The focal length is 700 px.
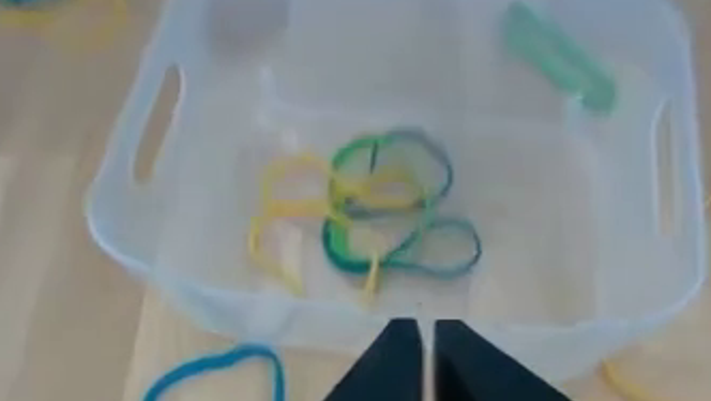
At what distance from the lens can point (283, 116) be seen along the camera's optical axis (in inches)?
13.47

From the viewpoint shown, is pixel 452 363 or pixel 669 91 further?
pixel 669 91

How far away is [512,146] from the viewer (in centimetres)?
32.5

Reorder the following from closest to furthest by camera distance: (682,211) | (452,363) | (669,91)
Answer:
(452,363) → (682,211) → (669,91)

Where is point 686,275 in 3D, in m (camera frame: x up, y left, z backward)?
(-0.023, -0.099, -0.208)

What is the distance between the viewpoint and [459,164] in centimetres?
32.1

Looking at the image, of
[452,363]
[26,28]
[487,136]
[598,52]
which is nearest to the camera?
[452,363]

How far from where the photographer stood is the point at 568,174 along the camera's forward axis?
31.6 centimetres

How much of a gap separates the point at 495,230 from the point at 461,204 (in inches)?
0.76

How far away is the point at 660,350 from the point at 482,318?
6.9cm

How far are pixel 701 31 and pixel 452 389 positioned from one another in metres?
0.334

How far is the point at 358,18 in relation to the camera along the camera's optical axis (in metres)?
0.306

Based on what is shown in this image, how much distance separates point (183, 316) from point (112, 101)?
0.430ft

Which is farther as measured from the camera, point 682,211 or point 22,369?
point 22,369

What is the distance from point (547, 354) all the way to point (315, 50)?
193 mm

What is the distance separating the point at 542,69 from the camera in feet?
1.153

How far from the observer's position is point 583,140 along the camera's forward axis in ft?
1.071

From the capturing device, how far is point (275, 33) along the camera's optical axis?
32.3cm

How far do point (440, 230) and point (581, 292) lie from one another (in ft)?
0.209

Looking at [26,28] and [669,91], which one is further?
[26,28]

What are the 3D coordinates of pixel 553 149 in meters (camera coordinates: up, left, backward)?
(0.023, -0.092, -0.324)

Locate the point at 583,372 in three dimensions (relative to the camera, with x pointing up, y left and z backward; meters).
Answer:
(-0.066, -0.088, -0.266)

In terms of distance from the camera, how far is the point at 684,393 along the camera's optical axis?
26.1cm
